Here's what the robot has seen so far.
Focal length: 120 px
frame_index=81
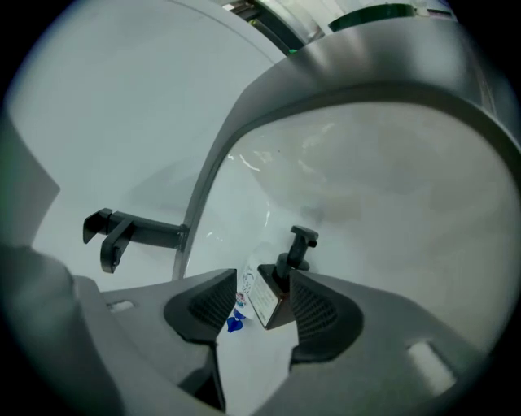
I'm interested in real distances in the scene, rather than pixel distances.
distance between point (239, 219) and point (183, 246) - 13 centimeters
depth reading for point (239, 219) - 22 centimeters
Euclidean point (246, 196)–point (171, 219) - 22 centimeters
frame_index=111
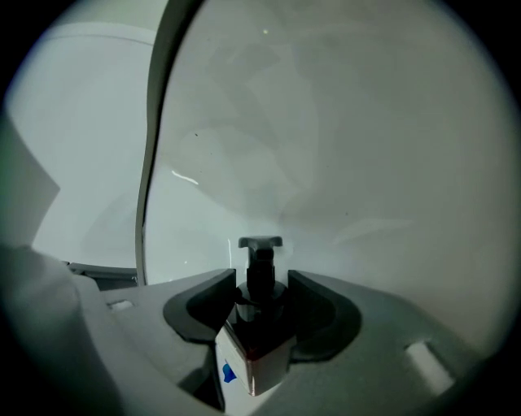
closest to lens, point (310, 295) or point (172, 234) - point (310, 295)
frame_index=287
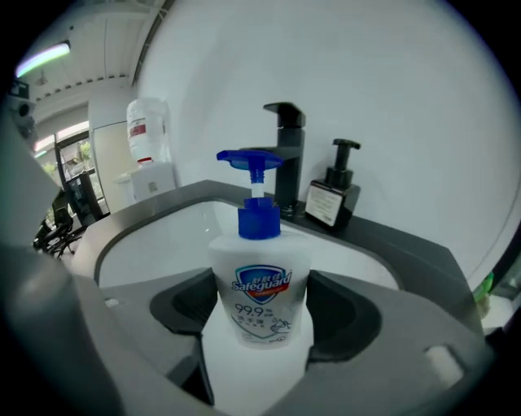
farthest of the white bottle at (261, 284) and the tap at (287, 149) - the tap
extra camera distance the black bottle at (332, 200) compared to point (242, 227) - 10 centimeters
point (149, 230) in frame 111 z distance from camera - 13 centimeters
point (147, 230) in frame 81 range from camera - 18 centimeters
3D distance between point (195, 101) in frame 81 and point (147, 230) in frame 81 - 31 centimeters
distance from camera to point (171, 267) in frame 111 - 14 centimeters
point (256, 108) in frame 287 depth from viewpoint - 27 centimeters
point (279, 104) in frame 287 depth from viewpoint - 13 centimeters
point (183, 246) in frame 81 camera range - 22 centimeters
